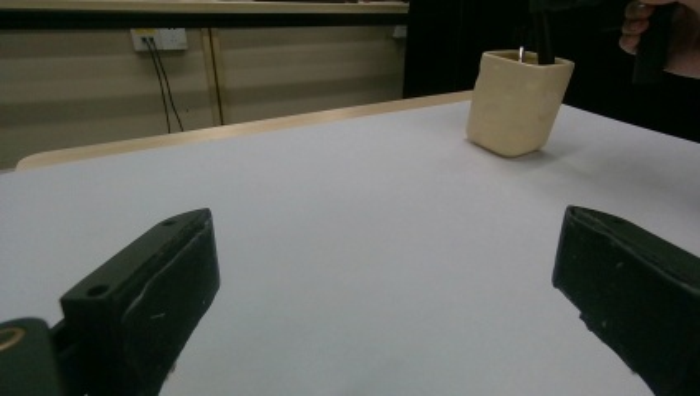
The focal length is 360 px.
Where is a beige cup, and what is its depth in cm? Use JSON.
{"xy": [520, 86], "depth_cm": 38.6}
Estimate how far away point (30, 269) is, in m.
0.24
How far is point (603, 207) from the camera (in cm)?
35.0
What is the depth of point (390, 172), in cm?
38.5
